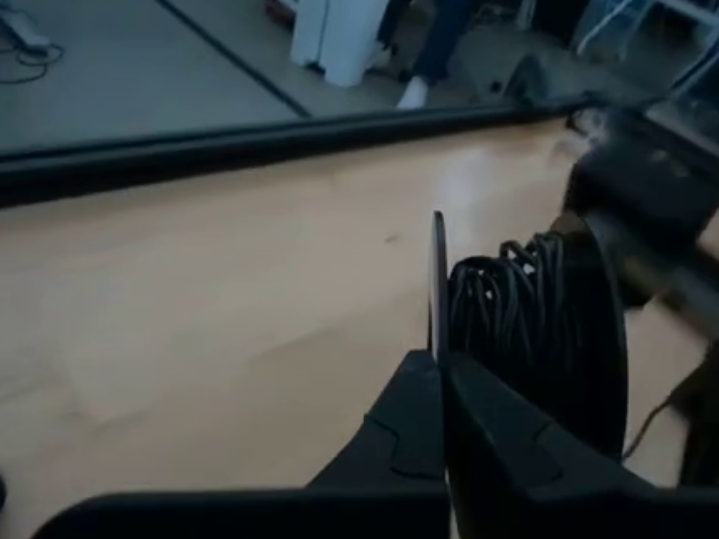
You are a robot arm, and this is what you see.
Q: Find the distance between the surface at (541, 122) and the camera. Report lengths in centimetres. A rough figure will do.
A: Roughly 55 cm
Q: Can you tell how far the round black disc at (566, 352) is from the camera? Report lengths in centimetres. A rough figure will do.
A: Roughly 12 cm
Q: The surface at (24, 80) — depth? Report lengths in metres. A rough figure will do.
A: Roughly 1.91 m
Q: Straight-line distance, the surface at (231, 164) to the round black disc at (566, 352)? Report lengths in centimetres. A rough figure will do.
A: Roughly 26 cm
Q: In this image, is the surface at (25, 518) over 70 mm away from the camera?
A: Yes
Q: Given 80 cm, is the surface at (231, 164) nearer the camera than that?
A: Yes
